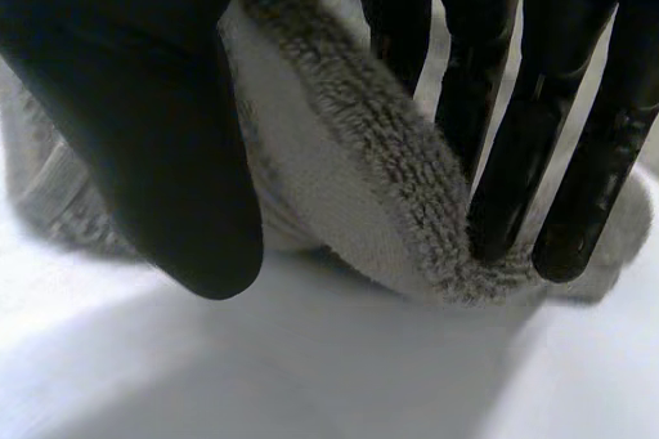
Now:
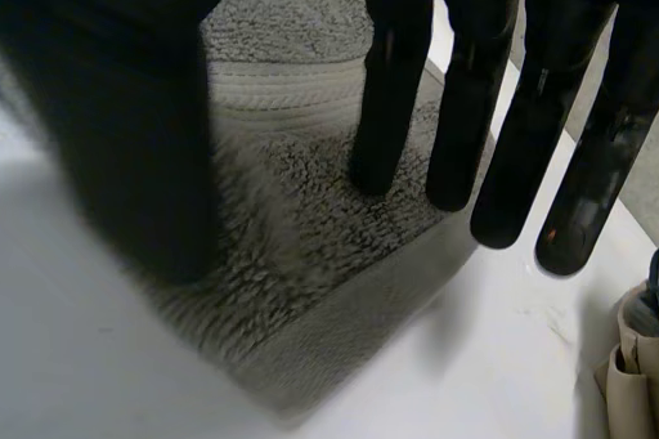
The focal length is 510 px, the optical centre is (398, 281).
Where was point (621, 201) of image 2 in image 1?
out of view
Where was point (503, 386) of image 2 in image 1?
out of view
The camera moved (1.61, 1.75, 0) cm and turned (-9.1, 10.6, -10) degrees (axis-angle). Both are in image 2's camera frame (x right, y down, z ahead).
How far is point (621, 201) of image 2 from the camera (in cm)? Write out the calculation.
Match in image 1: out of view, so can't triangulate
Estimated depth ≈ 57.7 cm
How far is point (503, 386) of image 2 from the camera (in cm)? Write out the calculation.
Match in image 1: out of view, so can't triangulate
Estimated depth ≈ 19.2 cm
